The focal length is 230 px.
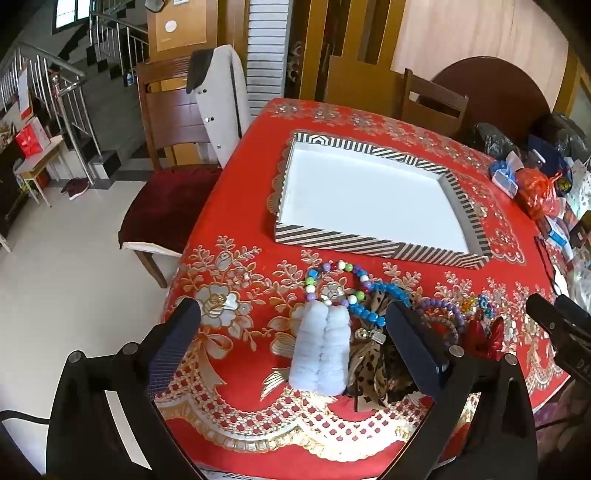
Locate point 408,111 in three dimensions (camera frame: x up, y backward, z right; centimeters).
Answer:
(60.2, -83.1, 53.5)

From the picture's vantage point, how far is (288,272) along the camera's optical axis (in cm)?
25.0

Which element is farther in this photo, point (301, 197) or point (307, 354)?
point (301, 197)

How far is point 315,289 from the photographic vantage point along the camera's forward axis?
0.237m

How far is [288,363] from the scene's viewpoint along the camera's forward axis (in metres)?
0.191

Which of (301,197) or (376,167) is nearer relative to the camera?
(301,197)

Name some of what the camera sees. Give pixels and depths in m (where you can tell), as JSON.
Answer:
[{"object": "colourful bead necklace", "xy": [332, 273]}, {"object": "blue bead bracelet", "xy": [369, 314]}, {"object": "striped tray", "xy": [377, 250], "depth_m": 0.259}, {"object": "white fluffy pompom", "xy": [317, 349], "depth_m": 0.170}, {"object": "leopard bow", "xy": [369, 362], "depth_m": 0.166}]

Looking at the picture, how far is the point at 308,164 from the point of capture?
0.373m

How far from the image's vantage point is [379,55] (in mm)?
743

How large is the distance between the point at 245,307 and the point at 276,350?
54mm

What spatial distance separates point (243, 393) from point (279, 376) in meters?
0.038

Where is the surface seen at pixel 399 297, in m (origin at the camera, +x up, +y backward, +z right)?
(-0.057, -0.209, 0.109)

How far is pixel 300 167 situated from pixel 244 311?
25.2 cm

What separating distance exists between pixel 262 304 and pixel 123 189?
181.4 centimetres

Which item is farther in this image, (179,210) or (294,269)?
(179,210)

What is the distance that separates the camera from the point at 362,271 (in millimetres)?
246

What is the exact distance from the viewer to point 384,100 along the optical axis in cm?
87.6

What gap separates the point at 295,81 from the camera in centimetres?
102.7
